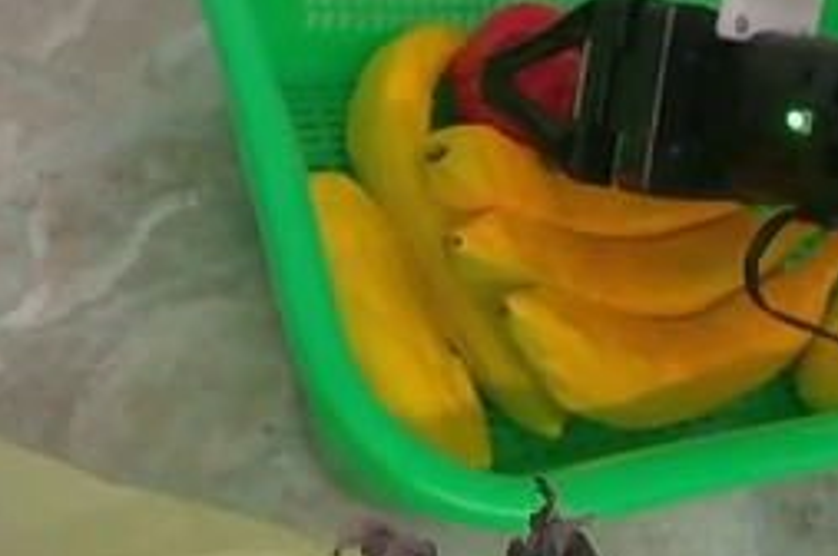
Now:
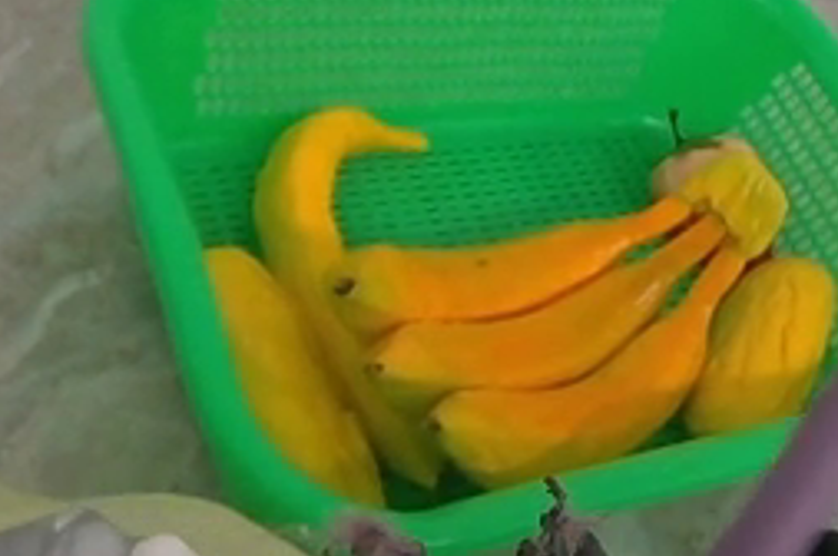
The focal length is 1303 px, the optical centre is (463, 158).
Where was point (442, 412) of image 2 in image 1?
[551, 356]
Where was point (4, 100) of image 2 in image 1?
[107, 5]
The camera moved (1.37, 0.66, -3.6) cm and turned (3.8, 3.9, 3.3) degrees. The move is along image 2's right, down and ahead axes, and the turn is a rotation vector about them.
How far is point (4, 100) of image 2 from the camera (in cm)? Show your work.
Match in image 1: (107, 5)
Lens distortion: small
With the camera's turn undone = (107, 5) rotated by (-3.8, -3.9, -3.3) degrees = (6, 113)
Shift in y = 113 - 100 = 13 px
Pixels from centre = 113 - 158 = -45 px
Depth = (focal length × move down - pixels from centre × move ahead) / shift = (1303 × 0.66 - (-45) × (-3.6)) / 13 = (859.98 - 162) / 13 = 697.98 / 13 = 53.7 cm
